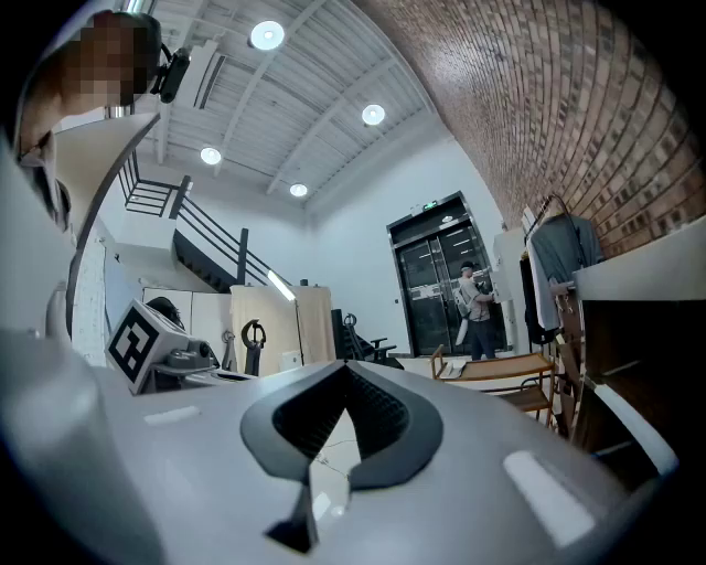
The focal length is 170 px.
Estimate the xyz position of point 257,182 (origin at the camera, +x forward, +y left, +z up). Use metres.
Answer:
(4.835, 3.147, 3.357)

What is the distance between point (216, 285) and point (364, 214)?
165.52 inches

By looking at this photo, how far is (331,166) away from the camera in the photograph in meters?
4.772

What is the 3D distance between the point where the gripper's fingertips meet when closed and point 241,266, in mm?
3767

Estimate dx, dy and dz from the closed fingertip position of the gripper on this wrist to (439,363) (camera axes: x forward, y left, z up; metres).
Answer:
(2.674, -1.731, -1.539)

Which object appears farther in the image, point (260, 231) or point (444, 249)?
point (260, 231)

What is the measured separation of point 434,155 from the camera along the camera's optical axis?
10.849ft

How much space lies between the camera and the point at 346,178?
4.922 metres

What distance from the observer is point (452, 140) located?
9.771 ft

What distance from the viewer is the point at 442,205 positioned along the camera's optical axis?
10.690 ft

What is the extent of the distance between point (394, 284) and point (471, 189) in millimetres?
2733

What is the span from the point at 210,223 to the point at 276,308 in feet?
8.742

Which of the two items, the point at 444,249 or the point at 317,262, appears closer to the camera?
the point at 444,249

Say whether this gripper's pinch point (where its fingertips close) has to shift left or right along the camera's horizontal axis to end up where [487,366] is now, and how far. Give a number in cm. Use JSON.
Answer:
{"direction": "right", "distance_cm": 84.7}

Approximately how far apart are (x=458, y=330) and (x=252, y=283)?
14.781ft

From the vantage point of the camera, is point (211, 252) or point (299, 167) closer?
point (211, 252)

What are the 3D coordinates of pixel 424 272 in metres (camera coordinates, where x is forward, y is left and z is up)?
(3.636, -1.711, 0.194)

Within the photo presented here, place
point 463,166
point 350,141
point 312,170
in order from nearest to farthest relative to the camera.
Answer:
point 463,166 < point 350,141 < point 312,170

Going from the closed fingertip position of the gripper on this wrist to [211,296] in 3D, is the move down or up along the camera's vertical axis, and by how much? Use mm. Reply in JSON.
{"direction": "down", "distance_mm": 233}

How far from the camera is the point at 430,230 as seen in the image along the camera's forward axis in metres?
3.442

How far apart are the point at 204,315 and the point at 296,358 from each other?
179.8cm

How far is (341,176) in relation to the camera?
5.089 m

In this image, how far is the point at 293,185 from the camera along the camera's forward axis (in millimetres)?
4502

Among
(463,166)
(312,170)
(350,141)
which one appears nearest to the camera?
(463,166)

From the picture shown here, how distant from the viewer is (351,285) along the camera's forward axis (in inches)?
183.60

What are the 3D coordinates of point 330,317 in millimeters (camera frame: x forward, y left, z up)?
(3354, 390, -753)

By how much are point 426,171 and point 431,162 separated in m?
0.280
